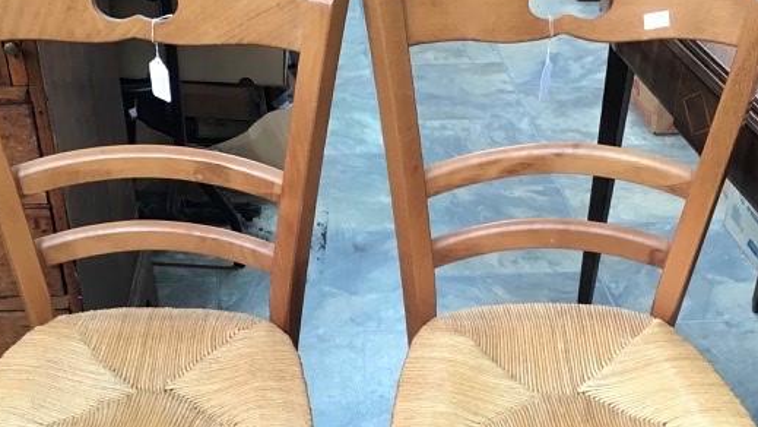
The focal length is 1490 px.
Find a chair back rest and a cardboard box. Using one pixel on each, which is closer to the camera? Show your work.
Chair back rest: at (196, 21), depth ≈ 143.8 cm
Cardboard box: at (650, 110), depth ≈ 291.6 cm
Compare the depths: 143.8 < 291.6
Closer to the camera: chair back rest
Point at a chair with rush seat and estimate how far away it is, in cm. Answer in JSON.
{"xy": [573, 366], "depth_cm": 150.4}
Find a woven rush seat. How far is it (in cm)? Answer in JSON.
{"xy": [133, 423], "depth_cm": 141.8}
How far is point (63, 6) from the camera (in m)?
1.439
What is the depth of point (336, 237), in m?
2.535
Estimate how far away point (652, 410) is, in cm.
143.2
